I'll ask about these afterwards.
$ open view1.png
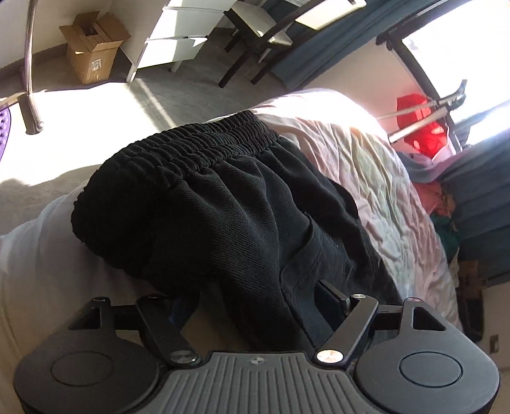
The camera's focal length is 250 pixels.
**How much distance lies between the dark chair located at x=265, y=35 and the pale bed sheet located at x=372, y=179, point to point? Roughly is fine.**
981 mm.

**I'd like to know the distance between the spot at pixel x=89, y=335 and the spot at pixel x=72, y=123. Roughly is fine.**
1054 mm.

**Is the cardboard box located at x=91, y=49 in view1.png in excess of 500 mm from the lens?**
Yes.

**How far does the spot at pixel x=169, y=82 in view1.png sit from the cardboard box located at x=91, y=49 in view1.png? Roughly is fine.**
498 mm.

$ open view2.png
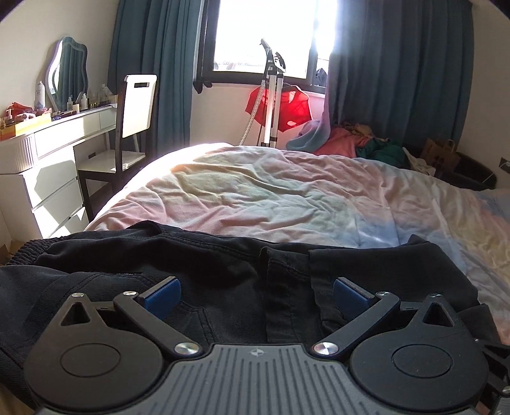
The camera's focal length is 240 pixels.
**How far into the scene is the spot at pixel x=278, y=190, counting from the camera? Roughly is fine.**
545 mm.

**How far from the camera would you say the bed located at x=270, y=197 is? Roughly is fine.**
517 mm.

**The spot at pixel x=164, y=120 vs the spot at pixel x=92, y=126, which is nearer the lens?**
The spot at pixel x=92, y=126.

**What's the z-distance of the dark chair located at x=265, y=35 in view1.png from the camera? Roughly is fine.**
1052 mm.

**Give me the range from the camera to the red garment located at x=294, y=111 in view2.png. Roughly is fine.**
1335 mm.

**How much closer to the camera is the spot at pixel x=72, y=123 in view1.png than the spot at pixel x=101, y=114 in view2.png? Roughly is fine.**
306 mm.

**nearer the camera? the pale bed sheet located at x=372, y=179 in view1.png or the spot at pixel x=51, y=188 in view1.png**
The pale bed sheet located at x=372, y=179 in view1.png.

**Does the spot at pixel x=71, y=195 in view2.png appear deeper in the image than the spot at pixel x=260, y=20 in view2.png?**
No.

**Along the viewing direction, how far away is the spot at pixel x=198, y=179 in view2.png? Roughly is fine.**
514 mm.

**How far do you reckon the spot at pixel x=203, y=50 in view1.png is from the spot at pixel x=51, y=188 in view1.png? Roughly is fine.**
1289 mm.

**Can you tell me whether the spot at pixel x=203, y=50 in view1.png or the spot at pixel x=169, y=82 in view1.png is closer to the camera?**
The spot at pixel x=169, y=82 in view1.png.

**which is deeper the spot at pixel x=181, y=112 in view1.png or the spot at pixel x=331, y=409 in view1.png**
The spot at pixel x=181, y=112 in view1.png.

